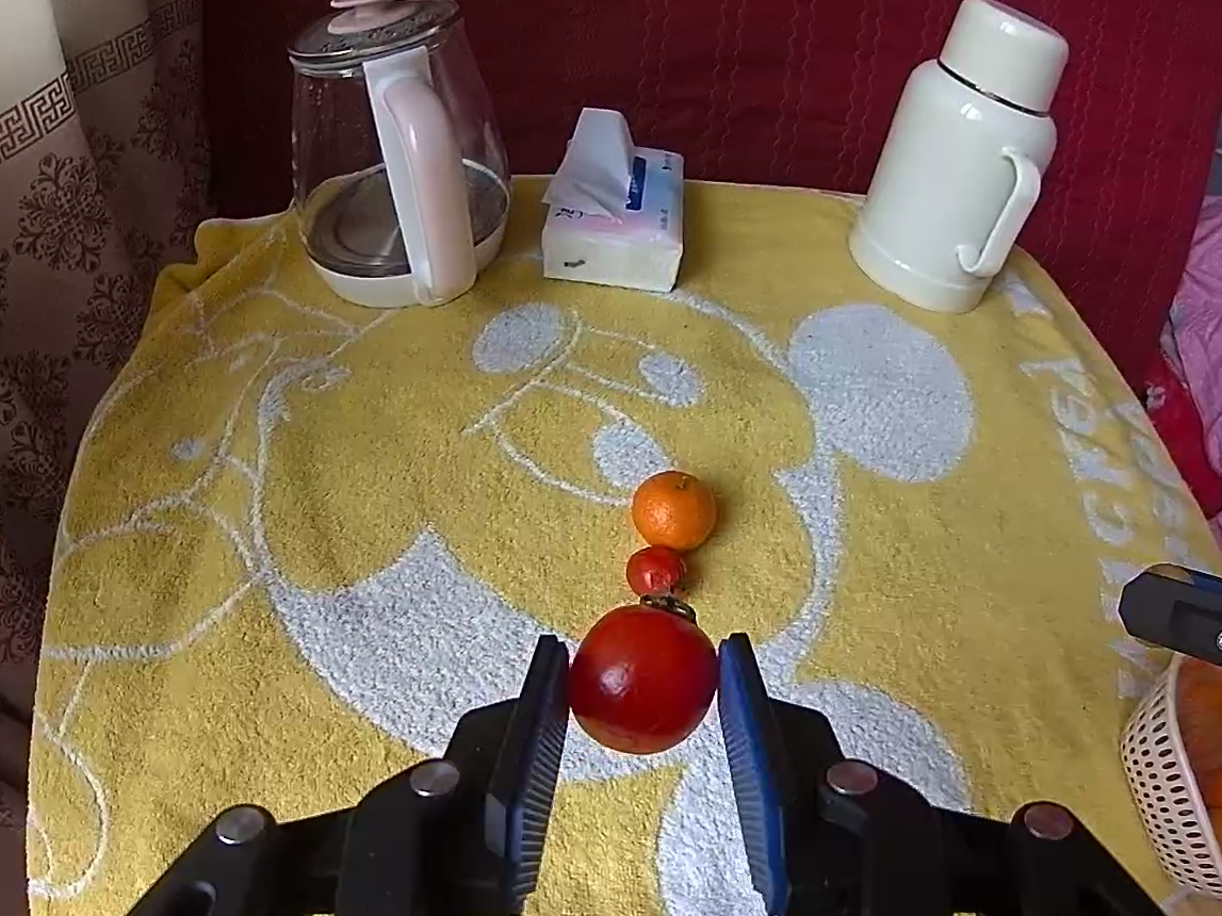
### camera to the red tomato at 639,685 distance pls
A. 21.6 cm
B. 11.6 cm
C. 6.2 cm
B

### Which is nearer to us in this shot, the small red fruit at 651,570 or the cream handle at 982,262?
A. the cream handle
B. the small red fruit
B

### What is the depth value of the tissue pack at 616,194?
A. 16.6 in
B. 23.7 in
A

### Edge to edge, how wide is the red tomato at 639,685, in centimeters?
2.7 cm

